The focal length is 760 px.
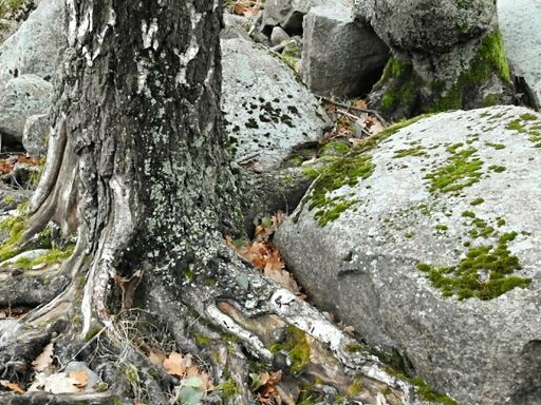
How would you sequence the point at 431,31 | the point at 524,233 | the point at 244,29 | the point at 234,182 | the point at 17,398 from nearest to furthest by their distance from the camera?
the point at 17,398 < the point at 524,233 < the point at 234,182 < the point at 431,31 < the point at 244,29

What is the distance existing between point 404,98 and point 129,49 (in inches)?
133

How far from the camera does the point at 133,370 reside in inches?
128

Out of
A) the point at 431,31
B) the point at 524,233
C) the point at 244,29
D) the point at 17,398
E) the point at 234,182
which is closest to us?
the point at 17,398

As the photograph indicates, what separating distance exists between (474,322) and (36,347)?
192 centimetres

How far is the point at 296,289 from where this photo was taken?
165 inches

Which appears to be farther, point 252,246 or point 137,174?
point 252,246

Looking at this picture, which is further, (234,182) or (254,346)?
(234,182)

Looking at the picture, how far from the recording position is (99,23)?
11.4 feet

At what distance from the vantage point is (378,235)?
3734mm

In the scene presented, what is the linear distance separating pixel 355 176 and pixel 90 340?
172 centimetres

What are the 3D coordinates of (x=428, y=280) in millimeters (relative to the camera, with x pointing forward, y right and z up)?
(3431, 684, -340)

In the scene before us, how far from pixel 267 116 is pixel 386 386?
2857mm

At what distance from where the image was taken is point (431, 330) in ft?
11.1

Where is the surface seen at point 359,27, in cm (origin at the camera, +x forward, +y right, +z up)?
(683, 78, 155)

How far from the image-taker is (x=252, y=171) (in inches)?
200

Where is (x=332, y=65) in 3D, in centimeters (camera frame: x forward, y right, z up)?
(693, 54, 124)

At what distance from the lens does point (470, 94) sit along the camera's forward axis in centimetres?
615

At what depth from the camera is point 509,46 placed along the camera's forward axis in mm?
6799

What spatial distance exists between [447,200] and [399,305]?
0.58 meters

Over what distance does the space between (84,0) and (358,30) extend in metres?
3.79

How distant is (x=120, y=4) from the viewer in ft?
11.3

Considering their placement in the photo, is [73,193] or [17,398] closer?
[17,398]
